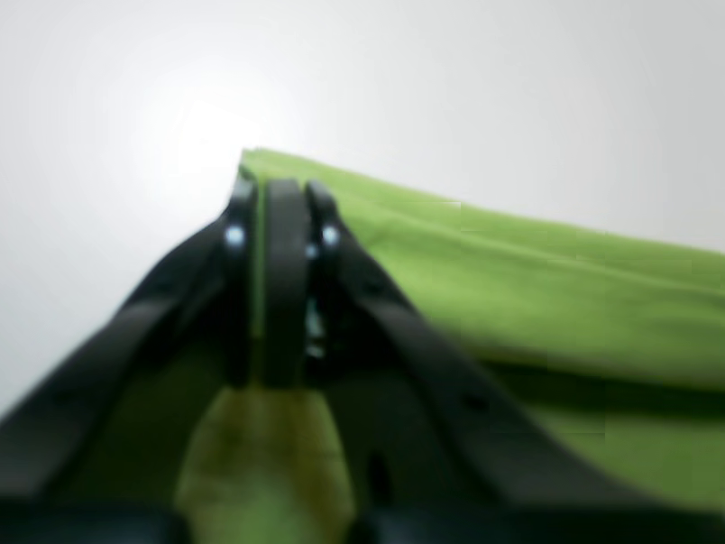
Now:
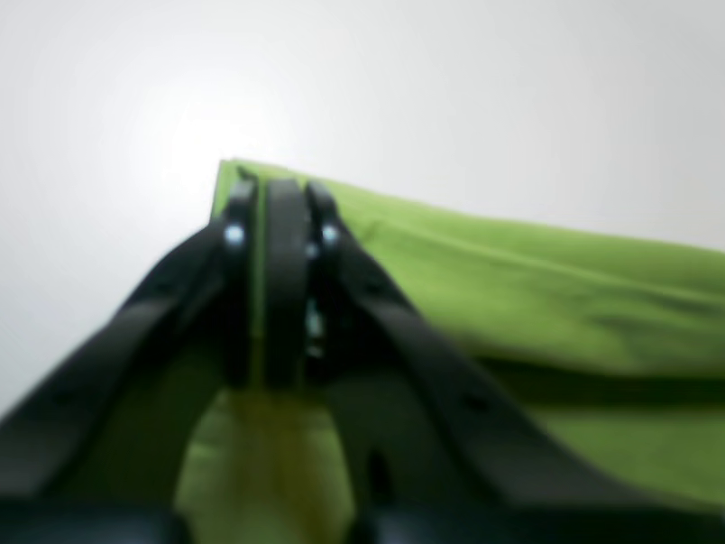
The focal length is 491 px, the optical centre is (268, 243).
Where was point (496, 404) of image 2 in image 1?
on the gripper
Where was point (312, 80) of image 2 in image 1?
[327, 73]
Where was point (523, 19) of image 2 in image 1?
[559, 11]
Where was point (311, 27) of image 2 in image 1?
[327, 14]
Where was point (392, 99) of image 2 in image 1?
[415, 96]
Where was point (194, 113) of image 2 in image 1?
[197, 106]
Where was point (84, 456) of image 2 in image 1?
on the gripper
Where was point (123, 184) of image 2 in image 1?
[117, 185]
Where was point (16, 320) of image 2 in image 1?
out of view
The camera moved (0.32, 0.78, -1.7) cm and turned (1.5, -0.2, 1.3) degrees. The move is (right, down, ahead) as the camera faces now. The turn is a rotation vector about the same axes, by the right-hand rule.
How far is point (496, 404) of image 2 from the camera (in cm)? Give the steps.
Match in image 1: it moves with the camera, so can't triangulate
Depth ~ 6.3 cm
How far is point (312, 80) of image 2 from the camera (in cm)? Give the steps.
Match in image 1: (327, 73)
Lens distortion: small
Without the rotation = (327, 73) rotated by (-1.5, 0.2, -1.3) degrees = (325, 86)
Shift in x = 325 - 312 = 13 px
Pixels from centre = 325 - 268 = 57 px
Depth = (focal length * move right - pixels from centre * move ahead) / shift = (491 * 0.32 - 57 * (-1.7)) / 13 = (157.12 - (-96.9)) / 13 = 254.02 / 13 = 19.5 cm
